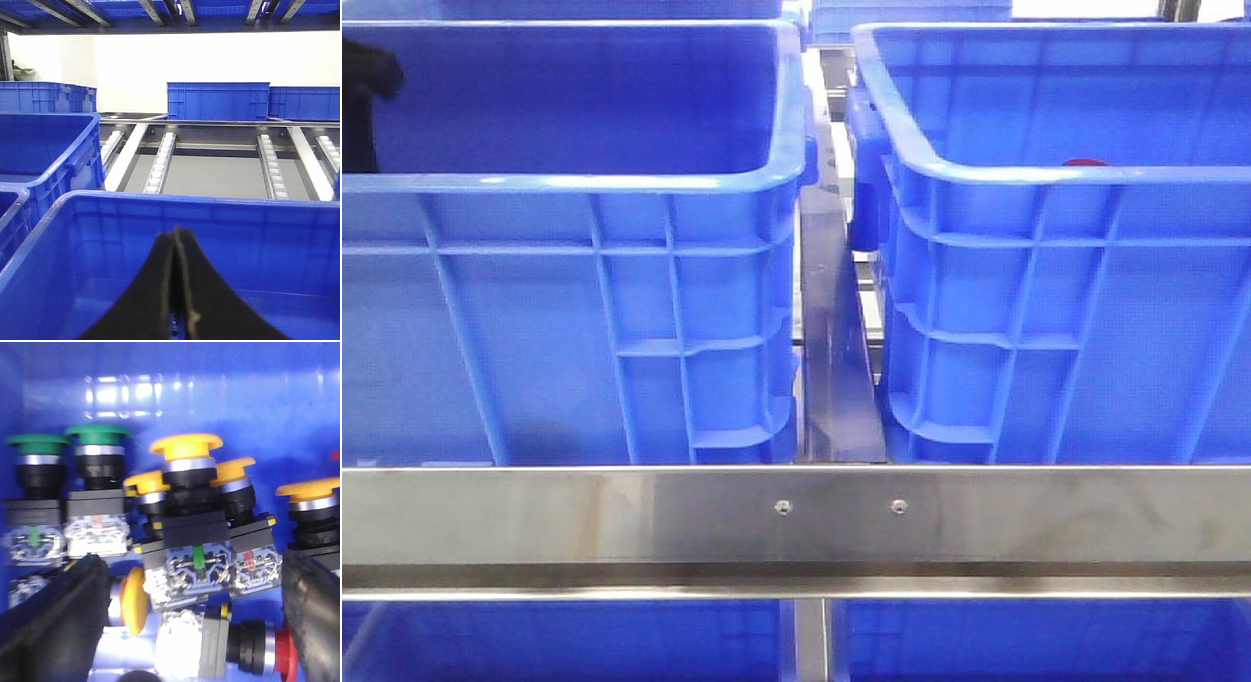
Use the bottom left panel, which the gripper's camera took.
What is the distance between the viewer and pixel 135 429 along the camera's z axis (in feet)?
0.743

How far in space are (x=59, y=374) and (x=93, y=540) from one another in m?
0.115

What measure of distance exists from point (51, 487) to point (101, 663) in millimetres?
115

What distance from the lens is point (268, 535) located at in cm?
19.1

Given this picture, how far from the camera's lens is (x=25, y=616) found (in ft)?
0.251

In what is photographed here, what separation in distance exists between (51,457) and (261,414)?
13.1cm

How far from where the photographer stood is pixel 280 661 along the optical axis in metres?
0.190

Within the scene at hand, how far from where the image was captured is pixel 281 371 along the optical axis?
0.216 m

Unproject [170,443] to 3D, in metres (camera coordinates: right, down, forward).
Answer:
(0.000, -0.033, 0.167)

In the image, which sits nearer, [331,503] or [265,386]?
[331,503]

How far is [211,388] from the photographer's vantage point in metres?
0.222

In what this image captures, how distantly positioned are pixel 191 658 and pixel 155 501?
8.9 centimetres

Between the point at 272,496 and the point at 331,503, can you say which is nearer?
the point at 331,503

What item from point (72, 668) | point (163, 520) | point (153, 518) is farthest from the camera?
point (153, 518)

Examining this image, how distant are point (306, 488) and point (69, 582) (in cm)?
13.9

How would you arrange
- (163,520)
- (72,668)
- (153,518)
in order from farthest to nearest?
(153,518), (163,520), (72,668)

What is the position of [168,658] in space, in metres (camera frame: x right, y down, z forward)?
(0.000, 0.082, 0.200)

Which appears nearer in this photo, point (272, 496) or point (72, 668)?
point (72, 668)

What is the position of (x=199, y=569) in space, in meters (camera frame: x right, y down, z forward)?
(0.014, 0.028, 0.168)

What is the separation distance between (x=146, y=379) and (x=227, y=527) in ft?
0.394

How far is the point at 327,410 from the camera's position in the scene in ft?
0.694

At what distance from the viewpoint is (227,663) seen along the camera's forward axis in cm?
21.9

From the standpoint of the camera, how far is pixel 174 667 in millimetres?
199
